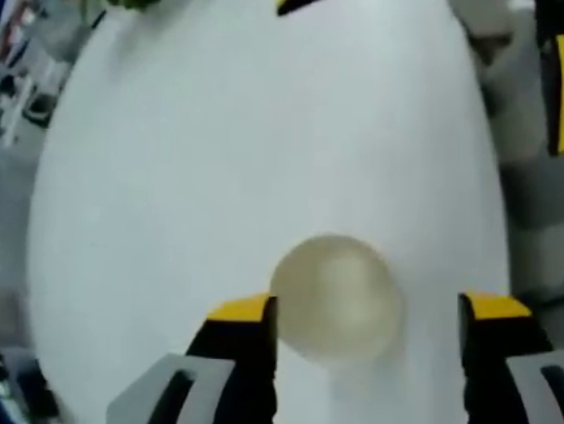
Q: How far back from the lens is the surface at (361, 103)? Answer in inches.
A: 10.6 in
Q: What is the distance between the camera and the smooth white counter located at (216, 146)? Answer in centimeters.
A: 33.2 cm
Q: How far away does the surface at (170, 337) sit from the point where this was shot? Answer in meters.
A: 0.313 m
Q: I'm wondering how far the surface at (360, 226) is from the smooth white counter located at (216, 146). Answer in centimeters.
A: 20.0 cm
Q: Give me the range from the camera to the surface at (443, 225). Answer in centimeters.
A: 21.9 cm
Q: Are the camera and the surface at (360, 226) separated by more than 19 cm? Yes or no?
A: yes
